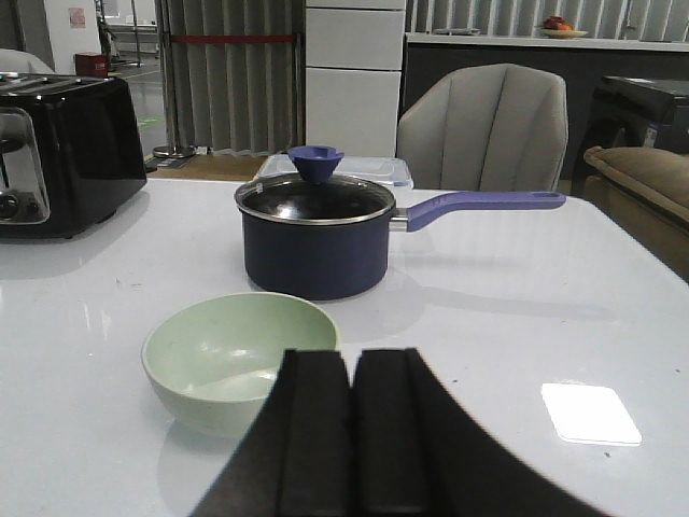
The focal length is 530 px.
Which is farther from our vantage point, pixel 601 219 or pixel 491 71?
pixel 491 71

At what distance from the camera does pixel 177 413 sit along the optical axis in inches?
13.32

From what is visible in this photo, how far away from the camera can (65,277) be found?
1.892 feet

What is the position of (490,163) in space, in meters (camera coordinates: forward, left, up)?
(1.604, -0.451, 0.250)

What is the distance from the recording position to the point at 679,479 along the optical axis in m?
0.344

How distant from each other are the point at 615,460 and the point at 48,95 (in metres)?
0.656

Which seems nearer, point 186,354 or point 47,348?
point 186,354

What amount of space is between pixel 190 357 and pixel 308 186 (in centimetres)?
24.6

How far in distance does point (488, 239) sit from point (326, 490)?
67.6 cm

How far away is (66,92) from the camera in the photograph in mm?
637

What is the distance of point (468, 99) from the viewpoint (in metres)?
1.582

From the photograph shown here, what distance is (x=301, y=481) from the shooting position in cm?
7.7

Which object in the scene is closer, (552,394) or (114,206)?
(552,394)

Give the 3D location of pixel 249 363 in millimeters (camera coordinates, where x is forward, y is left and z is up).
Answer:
(448, 78, -99)

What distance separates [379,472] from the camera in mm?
82

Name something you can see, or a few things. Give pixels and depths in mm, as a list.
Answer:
- green bowl (230,361): 450 mm

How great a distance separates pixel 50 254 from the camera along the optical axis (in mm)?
630

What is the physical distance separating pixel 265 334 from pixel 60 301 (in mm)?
230
